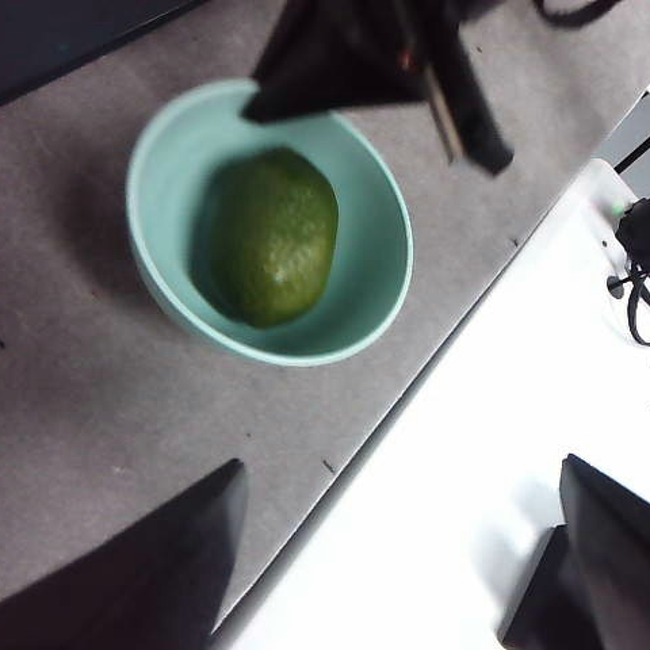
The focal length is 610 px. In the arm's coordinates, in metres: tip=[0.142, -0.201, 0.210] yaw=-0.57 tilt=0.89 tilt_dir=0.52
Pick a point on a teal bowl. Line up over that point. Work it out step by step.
Teal bowl: pixel (198, 134)
Spot straight below the gripper: (198, 538)
Offset right in the picture ≈ -0.034 m
Offset up in the picture ≈ 0.164 m
Picture right, in the arm's axes = (cos(yaw), sin(yaw)) = (cos(-0.57), sin(-0.57)) = (0.842, -0.540)
Picture up, in the arm's axes = (-sin(yaw), cos(yaw)) = (0.540, 0.842)
Move = offset right · picture right + offset up · picture up = -0.034 · (0.842, -0.540) + 0.164 · (0.540, 0.842) = (0.060, 0.156) m
Goal = tip + move = (0.142, -0.201) + (0.060, 0.156) = (0.202, -0.045) m
Length of the move = √(0.060² + 0.156²) = 0.167 m
Already lined up (within 0.02 m)? 0.167 ≥ 0.02, so no
